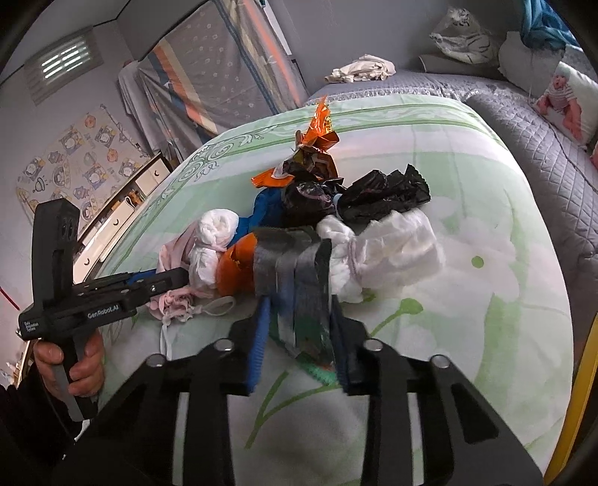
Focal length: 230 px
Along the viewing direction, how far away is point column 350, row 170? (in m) Approximately 0.241 m.
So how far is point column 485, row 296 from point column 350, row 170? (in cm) Approximately 18.7 cm.
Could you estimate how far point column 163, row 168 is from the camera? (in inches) Approximately 98.3 in.
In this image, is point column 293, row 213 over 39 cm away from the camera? Nope.
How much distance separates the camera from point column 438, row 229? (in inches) Approximately 5.8 in.
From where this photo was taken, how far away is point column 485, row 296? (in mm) Approximately 100 mm.
